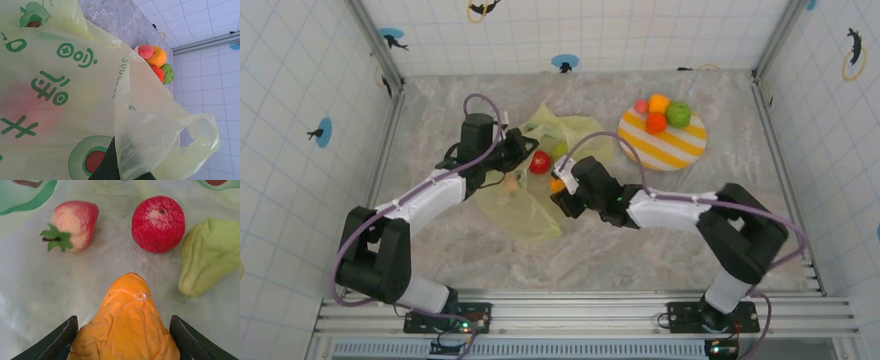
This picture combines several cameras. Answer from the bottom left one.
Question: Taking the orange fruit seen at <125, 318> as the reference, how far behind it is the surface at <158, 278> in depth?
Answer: approximately 10.8 cm

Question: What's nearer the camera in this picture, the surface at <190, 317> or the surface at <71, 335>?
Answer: the surface at <71, 335>

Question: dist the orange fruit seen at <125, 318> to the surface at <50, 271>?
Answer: approximately 15.2 cm

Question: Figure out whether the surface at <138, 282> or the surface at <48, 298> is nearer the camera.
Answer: the surface at <138, 282>

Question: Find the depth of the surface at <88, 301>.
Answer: approximately 17.7 cm

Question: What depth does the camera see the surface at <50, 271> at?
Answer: approximately 19.4 cm

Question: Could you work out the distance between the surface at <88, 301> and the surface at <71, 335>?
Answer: approximately 9.7 cm

